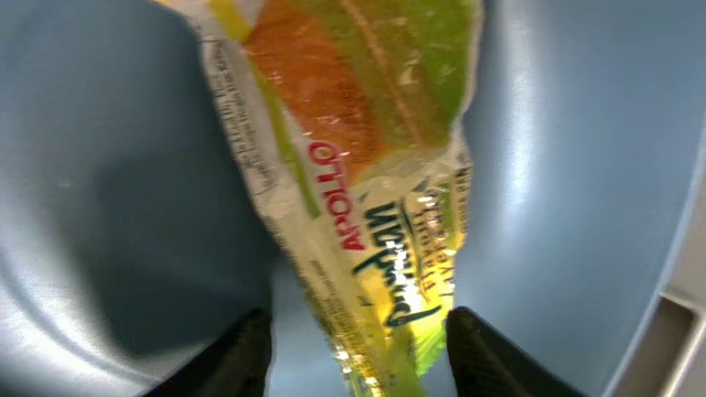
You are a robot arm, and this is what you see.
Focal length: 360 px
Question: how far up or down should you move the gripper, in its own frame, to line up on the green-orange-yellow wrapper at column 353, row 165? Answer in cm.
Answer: 4.3cm up

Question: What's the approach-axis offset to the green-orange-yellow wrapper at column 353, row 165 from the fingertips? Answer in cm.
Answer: around 0.5cm

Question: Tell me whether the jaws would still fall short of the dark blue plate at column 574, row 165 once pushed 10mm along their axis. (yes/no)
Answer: yes

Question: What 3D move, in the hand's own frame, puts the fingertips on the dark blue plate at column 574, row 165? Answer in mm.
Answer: 68mm right / 34mm up / 32mm forward

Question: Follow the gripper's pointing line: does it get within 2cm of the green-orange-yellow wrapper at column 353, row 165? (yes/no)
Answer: no

